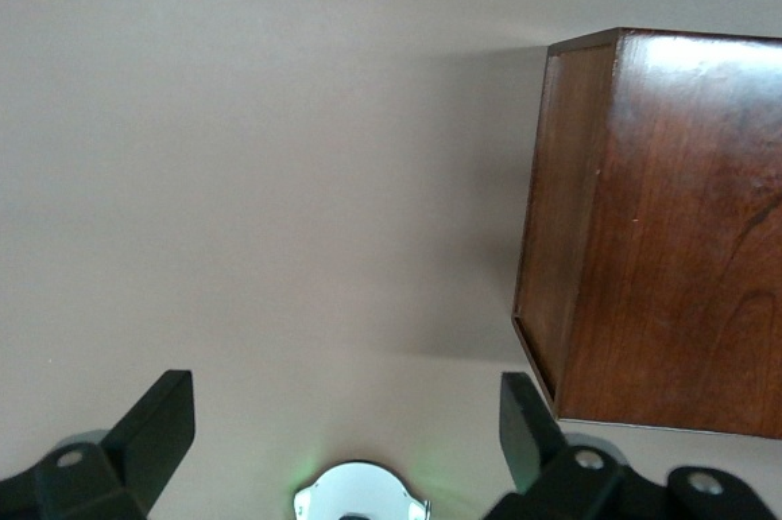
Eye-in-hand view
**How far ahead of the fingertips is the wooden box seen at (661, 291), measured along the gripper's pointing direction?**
Close to 27.7 cm.

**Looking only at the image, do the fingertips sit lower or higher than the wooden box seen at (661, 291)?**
In the image, the fingertips appear lower than the wooden box seen at (661, 291).

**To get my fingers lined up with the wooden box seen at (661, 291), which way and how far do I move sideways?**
25.0 cm to the right to line up with the wooden box seen at (661, 291).

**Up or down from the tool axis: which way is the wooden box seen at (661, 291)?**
To aim directly at the wooden box seen at (661, 291), the end effector must shift, in its own frame, down.

